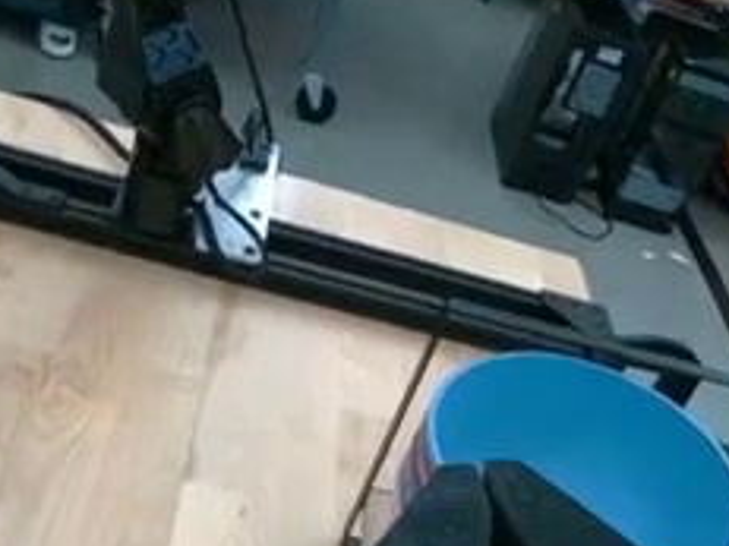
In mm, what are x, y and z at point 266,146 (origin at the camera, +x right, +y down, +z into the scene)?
(-83, -106, 870)

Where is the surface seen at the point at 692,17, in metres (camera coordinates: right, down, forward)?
(0.995, -0.772, 3.113)

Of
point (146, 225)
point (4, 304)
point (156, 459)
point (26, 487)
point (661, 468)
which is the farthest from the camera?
point (146, 225)

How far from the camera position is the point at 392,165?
2.994m

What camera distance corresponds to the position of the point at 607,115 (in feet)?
10.072

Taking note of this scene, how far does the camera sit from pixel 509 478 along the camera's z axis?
99 millimetres

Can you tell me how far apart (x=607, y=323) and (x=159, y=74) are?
0.422 metres

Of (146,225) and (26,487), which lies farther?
(146,225)

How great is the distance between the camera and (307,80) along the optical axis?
10.385ft

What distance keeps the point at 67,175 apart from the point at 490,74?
326.0cm

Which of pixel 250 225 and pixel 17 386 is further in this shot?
pixel 250 225

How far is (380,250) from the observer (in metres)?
0.837

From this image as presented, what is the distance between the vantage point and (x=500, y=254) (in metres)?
0.920

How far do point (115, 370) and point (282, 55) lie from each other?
111.62 inches

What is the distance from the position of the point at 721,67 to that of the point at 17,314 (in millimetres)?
2806

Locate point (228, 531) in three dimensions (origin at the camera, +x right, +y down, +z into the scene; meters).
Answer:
(-0.077, 0.148, 0.573)

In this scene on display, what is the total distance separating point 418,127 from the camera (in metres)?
3.260

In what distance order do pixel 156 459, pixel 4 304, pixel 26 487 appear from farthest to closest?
pixel 4 304 → pixel 156 459 → pixel 26 487

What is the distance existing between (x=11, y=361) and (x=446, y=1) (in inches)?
160.28

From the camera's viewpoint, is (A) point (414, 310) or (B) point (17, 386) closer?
(B) point (17, 386)

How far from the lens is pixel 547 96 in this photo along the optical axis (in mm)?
3071

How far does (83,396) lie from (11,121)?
12.36 inches

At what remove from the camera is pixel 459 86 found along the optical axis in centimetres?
368.2
